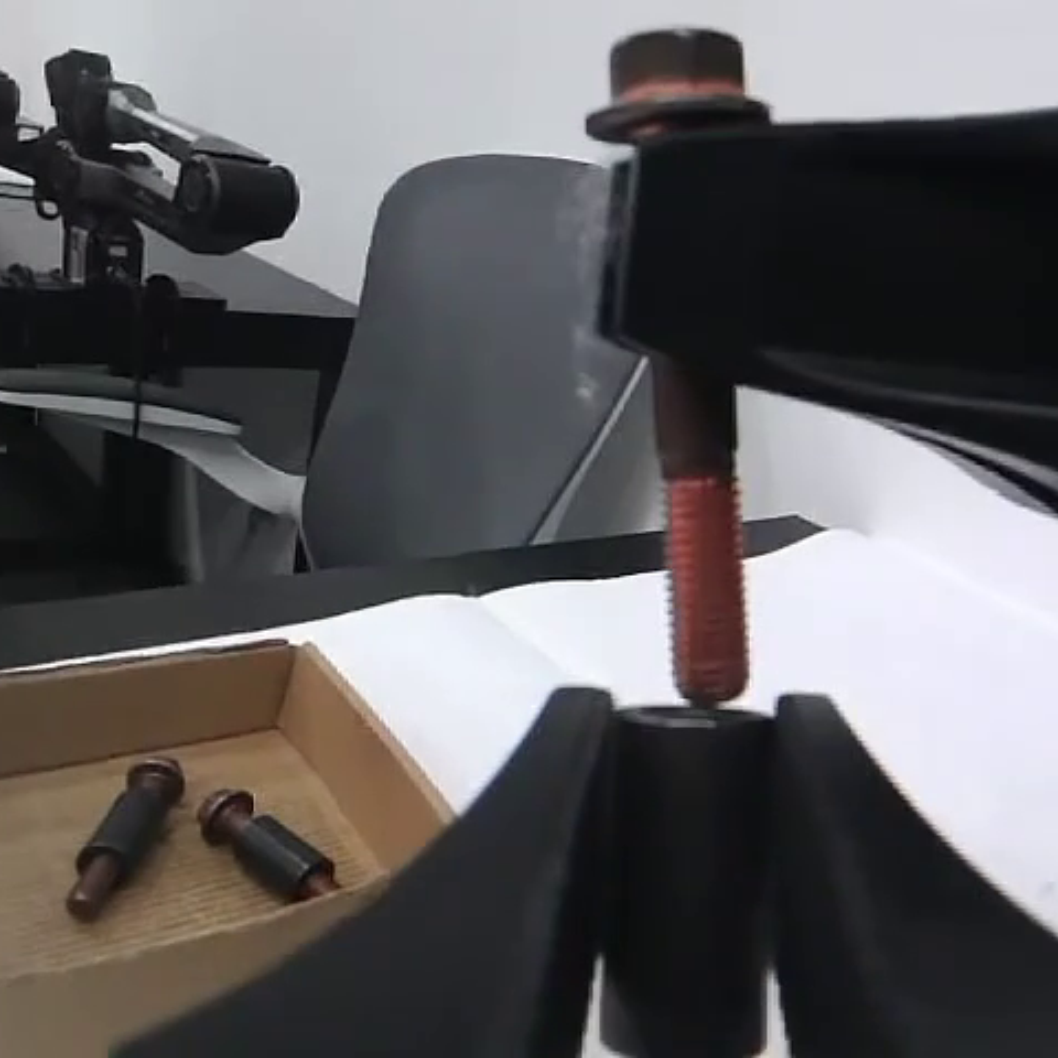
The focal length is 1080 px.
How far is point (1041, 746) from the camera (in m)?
0.607
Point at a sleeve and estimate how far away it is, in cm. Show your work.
Pixel: (682, 893)
Opposite edges: (611, 881), (767, 886)
Apparent span = √((767 - 611)² + (886 - 881)²) = 156 px
True span ≈ 1.5 cm
Distance = focal length × true span / apparent span = 1080 × 1.5 / 156 = 10.4 cm
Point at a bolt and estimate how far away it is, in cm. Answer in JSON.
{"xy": [699, 580], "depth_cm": 12.2}
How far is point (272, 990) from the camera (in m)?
0.064
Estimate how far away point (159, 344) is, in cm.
125.9
